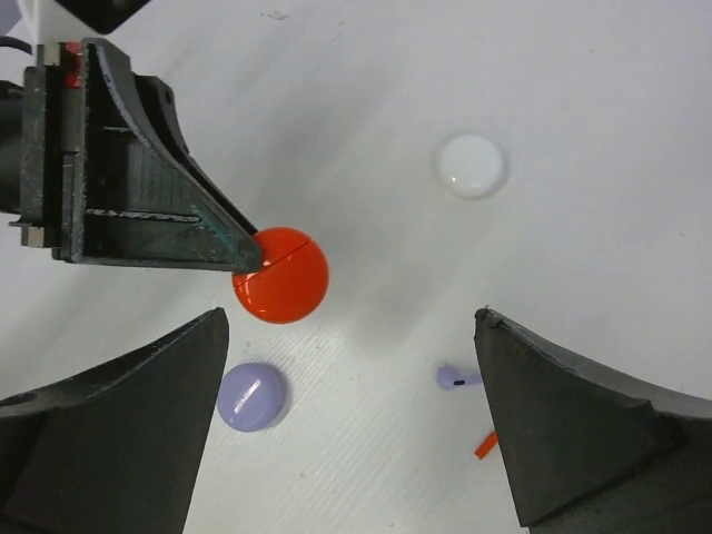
the purple earbud near column 448, row 377 side relative to gripper (left/right): Right.
the purple earbud near column 448, row 377 approach-axis distance ahead of gripper: 4.7 cm.
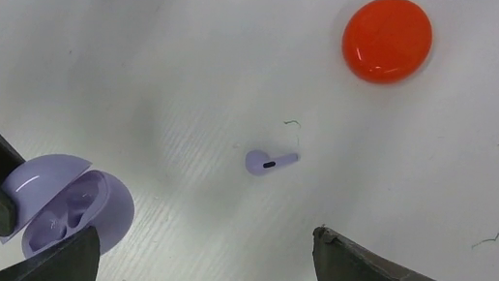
the smooth lilac earbud near column 258, row 162 side relative to gripper (left/right): Right.
the smooth lilac earbud near column 258, row 162 approach-axis distance ahead of gripper: 8.3 cm.
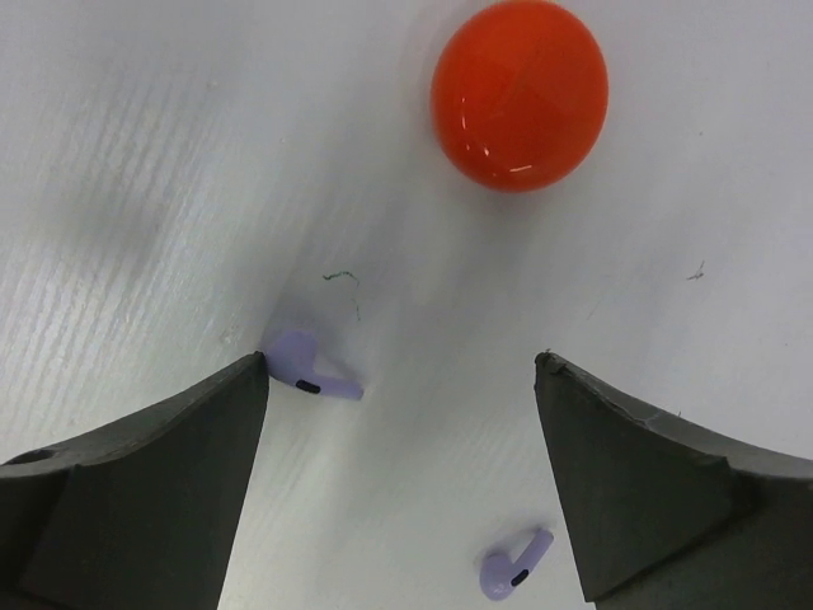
the smooth lilac earbud near column 501, row 577 side relative to gripper (left/right): Right.
